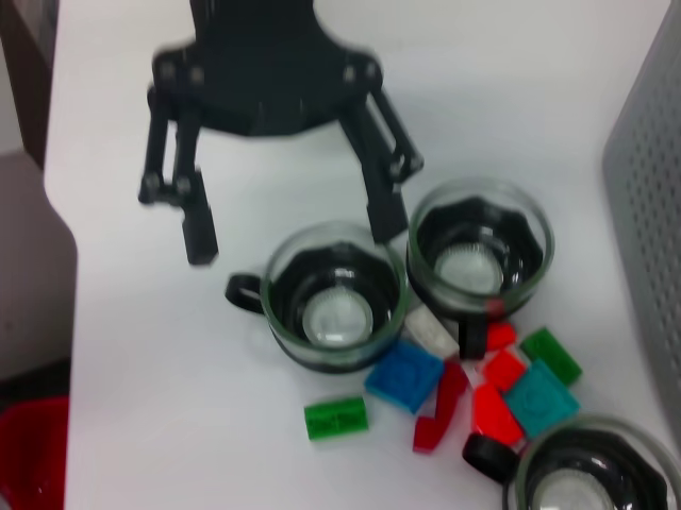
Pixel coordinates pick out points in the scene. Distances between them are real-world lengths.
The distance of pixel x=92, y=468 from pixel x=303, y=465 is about 11.1cm.
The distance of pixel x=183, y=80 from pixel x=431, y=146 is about 22.6cm.
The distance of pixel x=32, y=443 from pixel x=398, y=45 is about 66.6cm.
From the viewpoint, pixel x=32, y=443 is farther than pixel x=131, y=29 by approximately 31.1cm.
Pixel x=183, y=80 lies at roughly 23.9cm from the camera.
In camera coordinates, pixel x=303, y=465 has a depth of 33.7cm.
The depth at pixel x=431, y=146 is 43.2cm.
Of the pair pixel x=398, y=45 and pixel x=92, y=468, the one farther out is pixel x=398, y=45.
